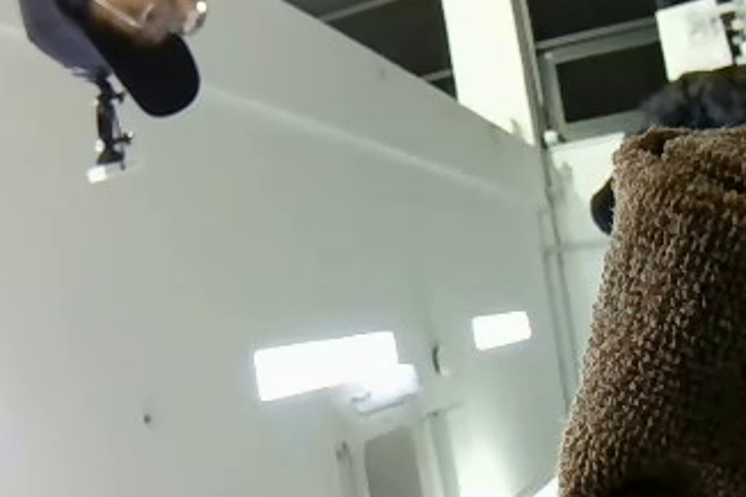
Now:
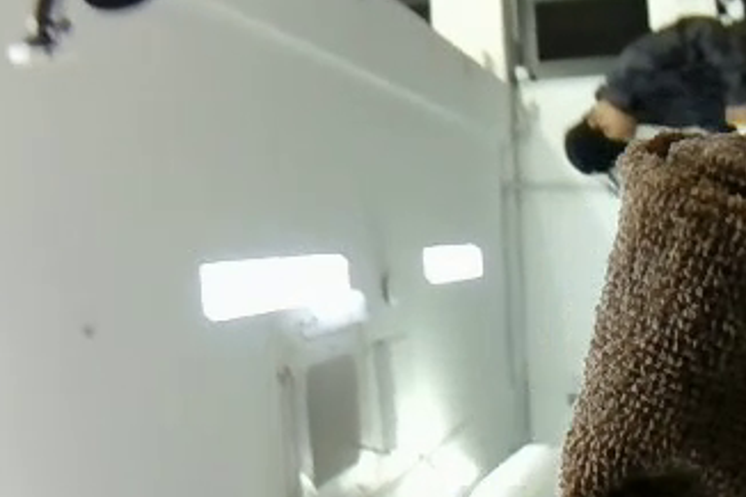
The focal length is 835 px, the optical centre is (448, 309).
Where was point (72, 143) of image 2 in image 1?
[116, 242]
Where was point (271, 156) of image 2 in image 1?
[310, 241]
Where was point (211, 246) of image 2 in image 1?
[262, 333]
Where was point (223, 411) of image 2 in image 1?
[284, 488]
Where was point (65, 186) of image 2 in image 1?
[113, 283]
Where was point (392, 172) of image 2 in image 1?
[431, 246]
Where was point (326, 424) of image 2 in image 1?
out of view
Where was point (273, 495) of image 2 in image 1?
out of view
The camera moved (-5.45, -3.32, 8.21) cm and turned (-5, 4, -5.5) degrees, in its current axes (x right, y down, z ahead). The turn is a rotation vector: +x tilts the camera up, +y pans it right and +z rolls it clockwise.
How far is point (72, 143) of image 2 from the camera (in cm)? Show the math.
In image 1: (116, 242)
Lens distortion: too large to triangulate
Estimated depth ≈ 202.4 cm
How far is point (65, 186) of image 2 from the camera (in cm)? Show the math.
In image 1: (113, 283)
Lens distortion: too large to triangulate
Estimated depth ≈ 200.9 cm
